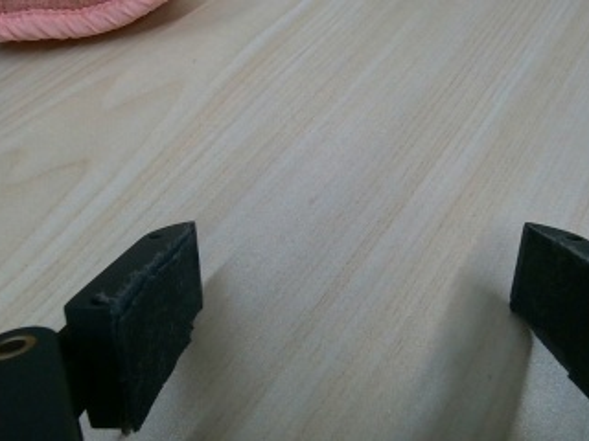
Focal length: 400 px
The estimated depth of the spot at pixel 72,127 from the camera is 0.134 m.
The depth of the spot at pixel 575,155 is 0.119 m.
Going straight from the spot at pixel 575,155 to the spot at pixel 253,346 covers 0.113 m.
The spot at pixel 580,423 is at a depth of 0.085 m.
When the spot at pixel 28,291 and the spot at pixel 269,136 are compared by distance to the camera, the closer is the spot at pixel 28,291.
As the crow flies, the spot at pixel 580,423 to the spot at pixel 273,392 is 0.070 m.
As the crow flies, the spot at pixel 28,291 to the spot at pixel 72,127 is 0.056 m.
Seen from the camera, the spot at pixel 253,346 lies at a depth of 0.098 m.
